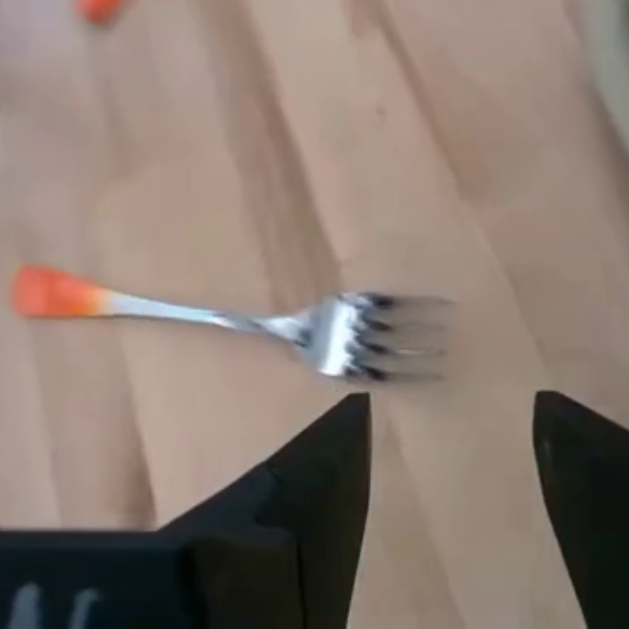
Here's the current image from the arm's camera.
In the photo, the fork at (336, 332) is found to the left of the gripper.
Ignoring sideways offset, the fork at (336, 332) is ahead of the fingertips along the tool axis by 7cm.
